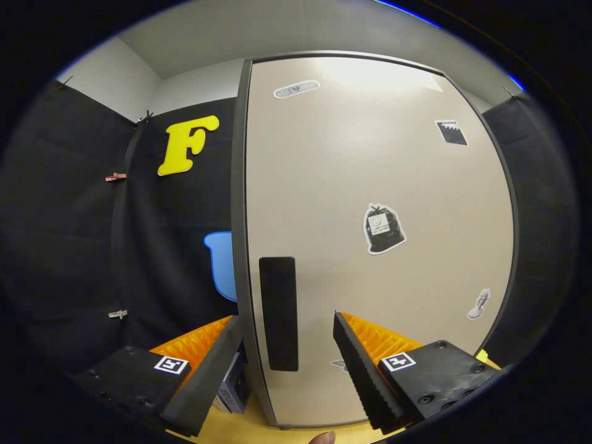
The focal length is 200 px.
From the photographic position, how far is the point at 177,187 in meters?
0.621

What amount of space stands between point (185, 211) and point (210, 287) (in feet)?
1.064

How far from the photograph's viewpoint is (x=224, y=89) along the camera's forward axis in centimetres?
78.8

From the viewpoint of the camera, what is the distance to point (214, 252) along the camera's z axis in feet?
2.060

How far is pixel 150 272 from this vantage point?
1.808 feet

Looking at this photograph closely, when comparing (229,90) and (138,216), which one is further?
(229,90)

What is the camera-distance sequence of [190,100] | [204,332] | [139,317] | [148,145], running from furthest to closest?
[190,100]
[148,145]
[139,317]
[204,332]

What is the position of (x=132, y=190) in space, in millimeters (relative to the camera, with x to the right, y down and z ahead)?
(-645, -147, 574)

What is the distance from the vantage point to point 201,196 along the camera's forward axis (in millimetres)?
648

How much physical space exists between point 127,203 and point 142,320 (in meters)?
0.532

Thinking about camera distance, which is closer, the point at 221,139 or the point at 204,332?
the point at 204,332

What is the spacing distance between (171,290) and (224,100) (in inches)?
36.64

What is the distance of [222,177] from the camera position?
67.9 centimetres

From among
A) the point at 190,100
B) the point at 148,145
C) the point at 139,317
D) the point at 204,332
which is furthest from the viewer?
the point at 190,100

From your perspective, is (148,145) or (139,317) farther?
(148,145)

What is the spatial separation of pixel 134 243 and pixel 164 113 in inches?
26.32

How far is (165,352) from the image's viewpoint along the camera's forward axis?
0.065 metres

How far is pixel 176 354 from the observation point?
0.066 m

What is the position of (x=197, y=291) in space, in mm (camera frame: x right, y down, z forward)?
(-354, 284, 606)

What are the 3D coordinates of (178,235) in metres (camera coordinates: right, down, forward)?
(-0.414, 0.054, 0.608)

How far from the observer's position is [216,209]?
26.04 inches

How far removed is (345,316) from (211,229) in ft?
2.031

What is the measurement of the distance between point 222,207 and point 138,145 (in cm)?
55.1
